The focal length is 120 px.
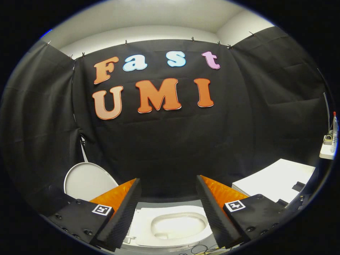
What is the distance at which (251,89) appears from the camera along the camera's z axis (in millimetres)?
1050

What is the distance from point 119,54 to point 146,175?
1641mm

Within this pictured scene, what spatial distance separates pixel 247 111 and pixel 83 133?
1.888m

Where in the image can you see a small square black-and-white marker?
(102, 209)

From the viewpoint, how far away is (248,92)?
1105 millimetres

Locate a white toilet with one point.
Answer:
(171, 226)

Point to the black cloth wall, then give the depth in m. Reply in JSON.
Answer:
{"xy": [164, 141], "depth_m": 1.103}

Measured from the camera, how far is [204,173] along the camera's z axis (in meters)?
1.151

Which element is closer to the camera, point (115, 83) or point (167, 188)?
point (115, 83)

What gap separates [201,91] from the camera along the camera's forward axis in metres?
1.090

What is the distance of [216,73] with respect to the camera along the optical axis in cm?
111.2

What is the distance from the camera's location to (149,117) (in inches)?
42.23

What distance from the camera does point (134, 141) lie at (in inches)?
43.63

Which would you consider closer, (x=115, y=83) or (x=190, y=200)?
(x=115, y=83)

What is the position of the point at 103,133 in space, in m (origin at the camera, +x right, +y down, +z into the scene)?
(-0.722, 0.069, 1.125)

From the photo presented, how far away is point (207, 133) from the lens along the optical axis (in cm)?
110.5

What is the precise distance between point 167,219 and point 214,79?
142.6 centimetres

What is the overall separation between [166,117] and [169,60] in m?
0.722

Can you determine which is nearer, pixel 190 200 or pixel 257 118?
pixel 257 118

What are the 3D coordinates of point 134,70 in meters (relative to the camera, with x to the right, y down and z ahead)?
(-0.366, -0.681, 1.042)
